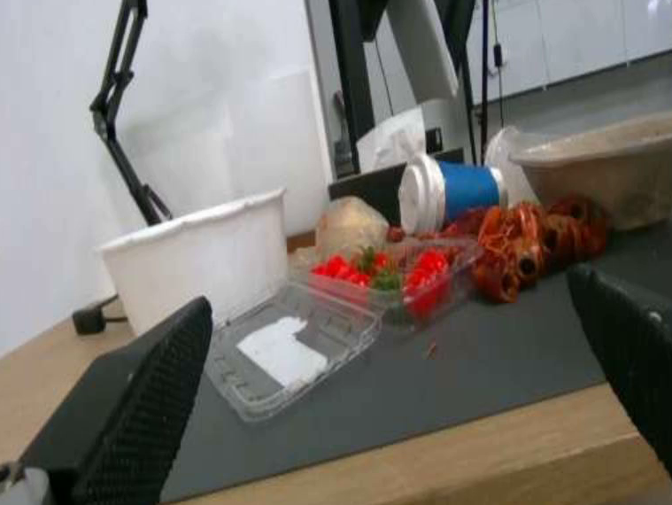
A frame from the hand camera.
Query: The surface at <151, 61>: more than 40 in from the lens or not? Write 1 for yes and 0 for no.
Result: 0
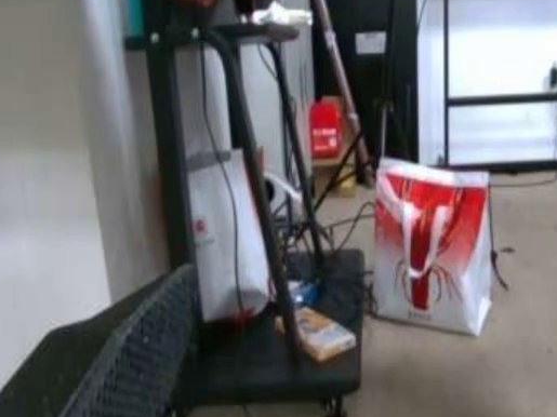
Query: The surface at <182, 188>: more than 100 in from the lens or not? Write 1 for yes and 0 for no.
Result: 0
